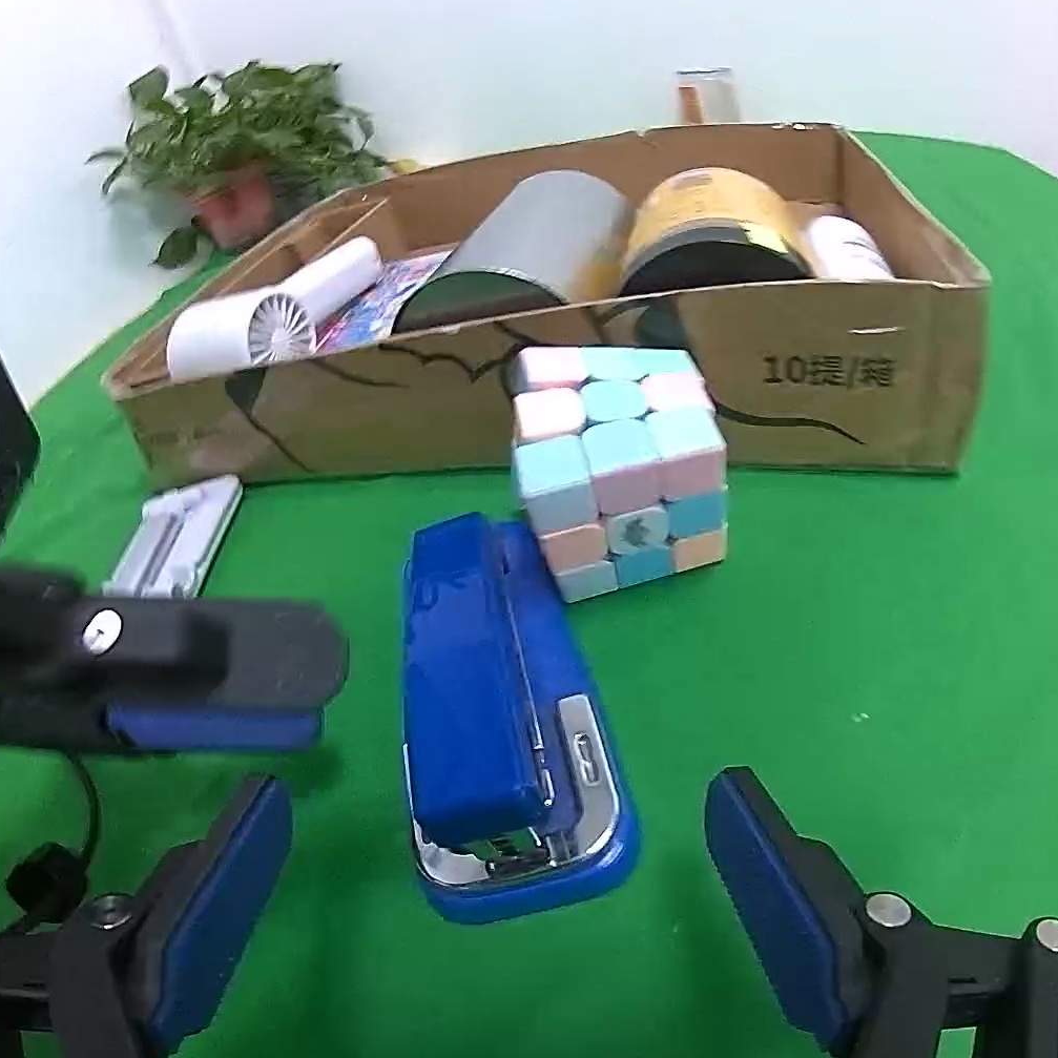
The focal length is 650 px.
After a quarter turn clockwise of the image, which of the blue stapler or the pastel puzzle cube at pixel column 619, row 453 lies closer to the left edge?
The blue stapler.
If the items were listed from top to bottom as they appear in the image, would the pastel puzzle cube at pixel column 619, row 453 come before the blue stapler?
Yes.
